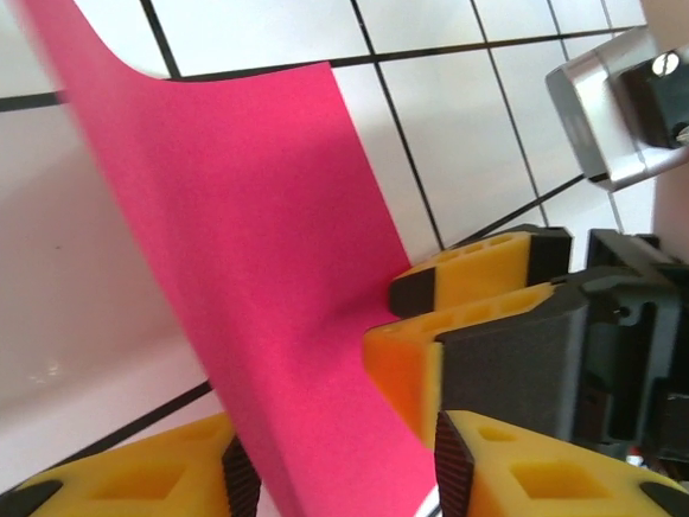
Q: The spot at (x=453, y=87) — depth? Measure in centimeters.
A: Depth: 25.6 centimeters.
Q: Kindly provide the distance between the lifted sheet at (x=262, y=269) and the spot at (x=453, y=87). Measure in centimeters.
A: Around 15.8 centimeters, point to point.
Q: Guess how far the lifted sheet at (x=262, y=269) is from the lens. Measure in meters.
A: That's 0.170 meters.
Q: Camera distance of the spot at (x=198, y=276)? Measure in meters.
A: 0.156 meters.
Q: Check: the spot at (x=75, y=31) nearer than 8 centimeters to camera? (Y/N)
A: N
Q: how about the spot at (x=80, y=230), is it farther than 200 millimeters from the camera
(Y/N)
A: N
